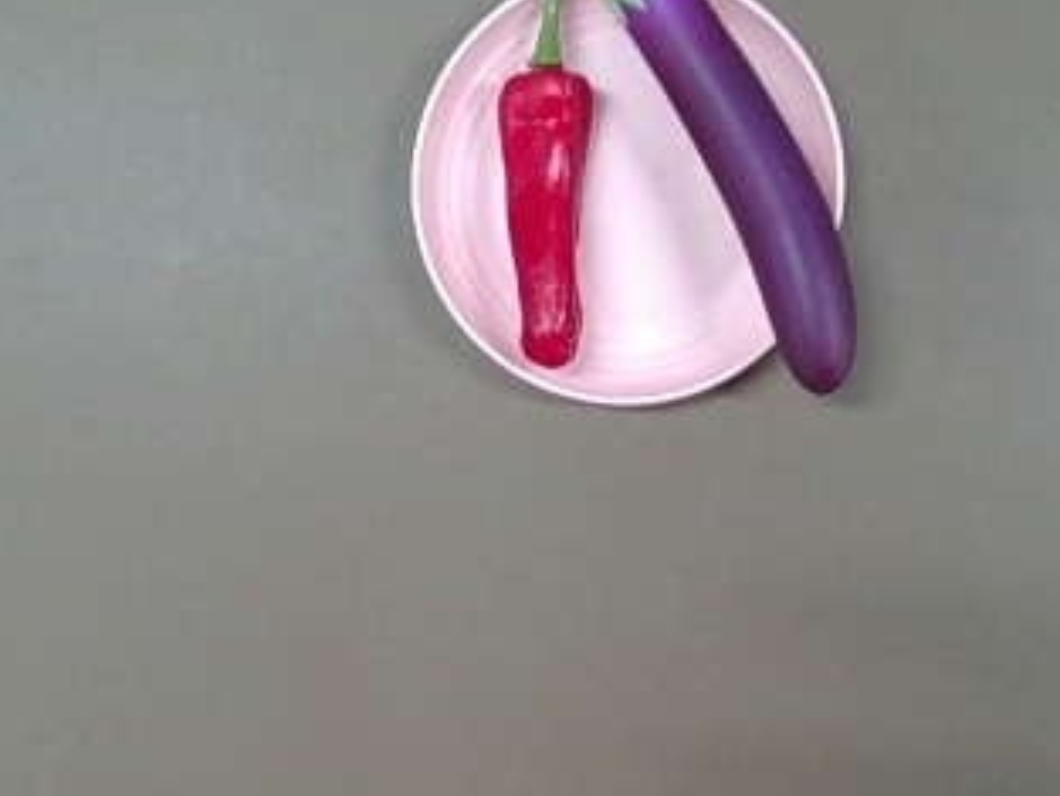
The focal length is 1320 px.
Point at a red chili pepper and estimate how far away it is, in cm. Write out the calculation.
Location: (543, 99)
Opposite edges: (545, 1), (545, 367)
Apparent size = 367 - 1 = 366 px
Real size ≈ 16.7 cm
Distance from the camera = focal length * real size / apparent size = 1320 * 16.7 / 366 = 60.2 cm
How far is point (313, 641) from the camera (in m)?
0.66
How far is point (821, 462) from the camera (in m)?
0.64
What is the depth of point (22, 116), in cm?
63.1
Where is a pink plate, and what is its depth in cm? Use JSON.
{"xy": [679, 326], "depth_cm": 62.7}
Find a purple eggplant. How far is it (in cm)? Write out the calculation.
Location: (729, 116)
Opposite edges: (690, 129), (765, 92)
Apparent size = sqrt((765 - 690)^2 + (129 - 92)^2) = 84 px
Real size ≈ 3.6 cm
Distance from the camera = focal length * real size / apparent size = 1320 * 3.6 / 84 = 56.6 cm
